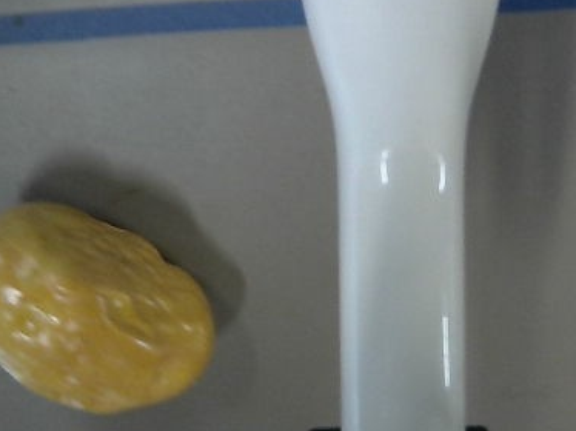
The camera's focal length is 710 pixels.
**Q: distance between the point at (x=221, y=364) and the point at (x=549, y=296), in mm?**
141

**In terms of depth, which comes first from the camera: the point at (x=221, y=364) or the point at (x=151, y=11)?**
point at (x=151, y=11)

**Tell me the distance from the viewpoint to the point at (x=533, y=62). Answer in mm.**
243

